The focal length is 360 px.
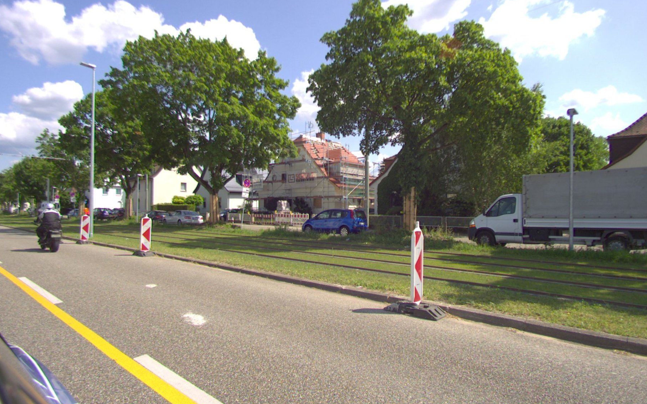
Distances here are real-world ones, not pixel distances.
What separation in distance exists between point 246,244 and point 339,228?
5.33 m

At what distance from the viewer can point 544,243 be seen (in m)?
13.2

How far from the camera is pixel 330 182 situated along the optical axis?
1481 inches

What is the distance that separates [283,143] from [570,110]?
853 inches

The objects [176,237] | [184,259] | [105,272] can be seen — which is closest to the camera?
[105,272]

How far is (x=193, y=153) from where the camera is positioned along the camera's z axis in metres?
26.3

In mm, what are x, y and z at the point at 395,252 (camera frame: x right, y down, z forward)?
(2533, 1736, 12636)

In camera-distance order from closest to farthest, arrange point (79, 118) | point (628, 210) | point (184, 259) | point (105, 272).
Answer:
point (105, 272) < point (184, 259) < point (628, 210) < point (79, 118)

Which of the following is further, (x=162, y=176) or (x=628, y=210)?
(x=162, y=176)

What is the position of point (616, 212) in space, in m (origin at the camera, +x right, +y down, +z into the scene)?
(9.40, 0.34, 11.40)

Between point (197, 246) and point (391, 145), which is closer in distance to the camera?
point (197, 246)

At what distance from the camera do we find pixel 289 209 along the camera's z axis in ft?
123

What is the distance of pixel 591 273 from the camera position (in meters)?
8.28

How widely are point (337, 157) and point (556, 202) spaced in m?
28.9

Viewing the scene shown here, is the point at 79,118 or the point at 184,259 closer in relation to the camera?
the point at 184,259

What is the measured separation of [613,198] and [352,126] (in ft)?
39.0

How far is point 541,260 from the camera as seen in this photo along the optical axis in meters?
10.2

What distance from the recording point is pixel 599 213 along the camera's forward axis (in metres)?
11.7

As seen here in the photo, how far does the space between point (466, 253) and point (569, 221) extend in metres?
3.74

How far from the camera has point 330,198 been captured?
36282mm

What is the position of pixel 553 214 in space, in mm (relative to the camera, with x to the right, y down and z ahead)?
(8109, 428, 12575)

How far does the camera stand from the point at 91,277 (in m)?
7.60

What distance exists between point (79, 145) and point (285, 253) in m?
32.1
